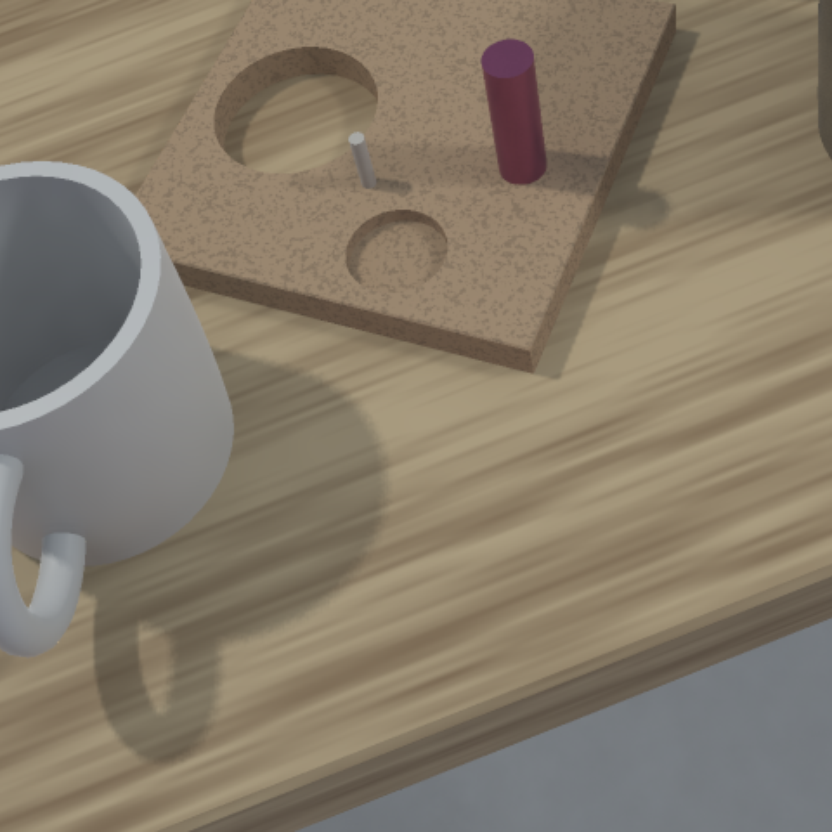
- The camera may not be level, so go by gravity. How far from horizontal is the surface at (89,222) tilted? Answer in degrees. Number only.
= 90
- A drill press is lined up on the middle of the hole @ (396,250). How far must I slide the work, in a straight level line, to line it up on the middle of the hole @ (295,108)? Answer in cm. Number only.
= 6.1
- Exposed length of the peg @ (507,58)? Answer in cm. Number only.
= 4.0
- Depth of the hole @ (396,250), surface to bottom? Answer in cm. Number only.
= 0.5
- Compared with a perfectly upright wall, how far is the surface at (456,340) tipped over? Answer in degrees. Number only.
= 1
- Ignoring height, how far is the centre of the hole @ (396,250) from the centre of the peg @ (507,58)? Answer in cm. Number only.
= 4.2
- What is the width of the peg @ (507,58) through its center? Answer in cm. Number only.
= 1.3
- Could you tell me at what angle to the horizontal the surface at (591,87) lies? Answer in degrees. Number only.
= 0
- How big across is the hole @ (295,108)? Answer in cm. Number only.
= 4.7
